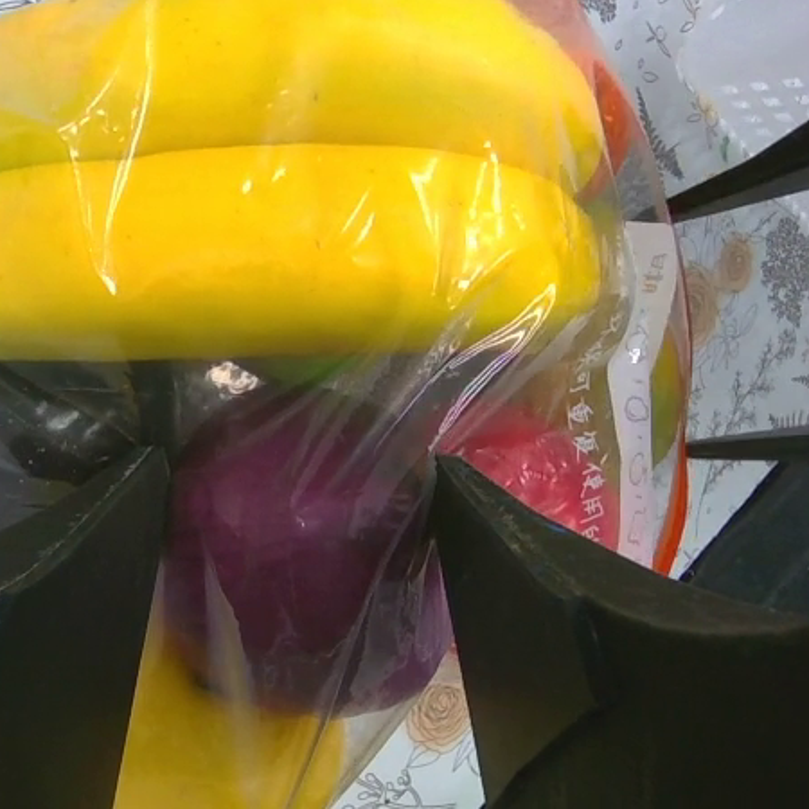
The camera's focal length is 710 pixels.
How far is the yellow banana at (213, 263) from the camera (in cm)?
11.7
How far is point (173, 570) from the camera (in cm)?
13.1
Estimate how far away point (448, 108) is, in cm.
12.3
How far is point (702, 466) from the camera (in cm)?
34.8
